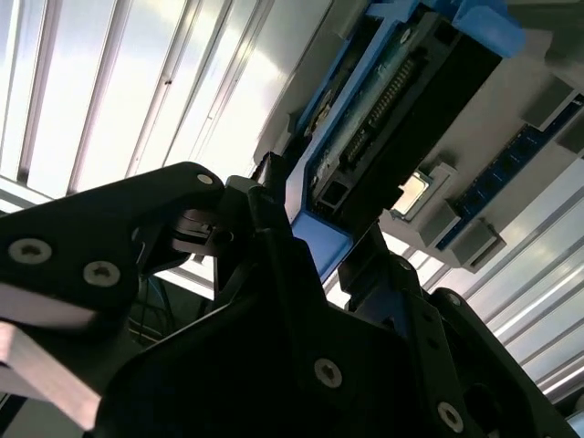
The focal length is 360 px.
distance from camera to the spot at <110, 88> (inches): 10.2
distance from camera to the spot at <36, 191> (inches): 12.0
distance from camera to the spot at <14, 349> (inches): 2.5
